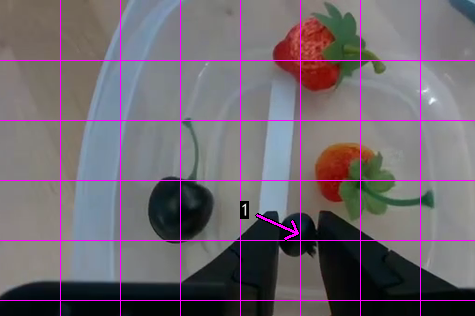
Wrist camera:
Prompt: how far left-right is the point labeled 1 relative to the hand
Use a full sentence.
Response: In the left-right direction, the point labeled 1 is displaced from the claw by 0.2cm to the left.

